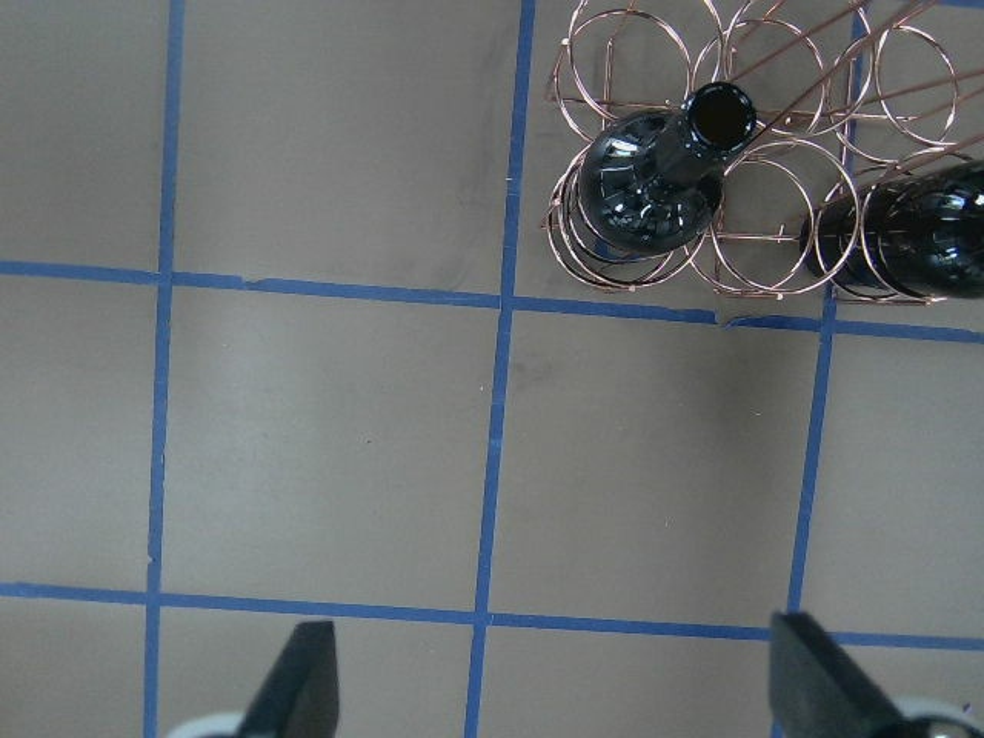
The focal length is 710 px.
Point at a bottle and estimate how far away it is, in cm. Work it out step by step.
Location: (651, 180)
Edges: (603, 132), (722, 189)
Size in pixels = sqrt((722 - 603)^2 + (189 - 132)^2) = 132 px
Actual size: about 6.5 cm
Depth = focal length * actual size / size in pixels = 710 * 6.5 / 132 = 35.0 cm
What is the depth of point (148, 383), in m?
0.51
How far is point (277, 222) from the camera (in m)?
0.51
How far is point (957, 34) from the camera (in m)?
0.51
